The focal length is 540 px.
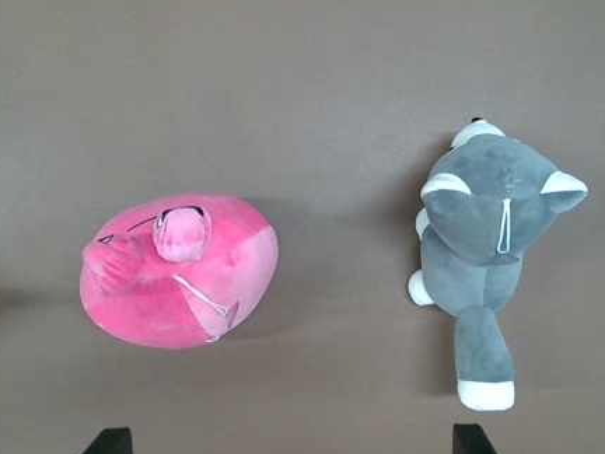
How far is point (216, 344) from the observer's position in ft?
2.015

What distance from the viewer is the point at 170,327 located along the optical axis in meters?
0.455

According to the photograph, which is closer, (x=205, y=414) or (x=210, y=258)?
(x=210, y=258)

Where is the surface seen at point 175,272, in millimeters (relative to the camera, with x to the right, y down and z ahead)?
(-102, 37, 444)

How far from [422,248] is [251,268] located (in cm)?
19.6

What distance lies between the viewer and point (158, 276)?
17.42 inches

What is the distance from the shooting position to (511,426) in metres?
0.607

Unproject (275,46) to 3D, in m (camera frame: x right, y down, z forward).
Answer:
(-0.029, -0.196, 0.595)

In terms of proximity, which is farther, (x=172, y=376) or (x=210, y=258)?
(x=172, y=376)

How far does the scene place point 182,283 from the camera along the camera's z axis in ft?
1.464

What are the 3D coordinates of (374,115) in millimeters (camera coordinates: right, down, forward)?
(80, -122, 595)

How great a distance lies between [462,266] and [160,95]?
1.209ft

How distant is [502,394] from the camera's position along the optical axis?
0.490m

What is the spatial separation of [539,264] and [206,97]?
415 mm

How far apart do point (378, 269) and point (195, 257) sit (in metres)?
0.243

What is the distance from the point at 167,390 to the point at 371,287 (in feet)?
0.851

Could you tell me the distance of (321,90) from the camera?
0.596 metres

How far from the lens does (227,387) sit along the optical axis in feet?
2.022

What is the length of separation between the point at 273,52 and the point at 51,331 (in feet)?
1.307

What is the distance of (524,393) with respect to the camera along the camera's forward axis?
0.604 metres
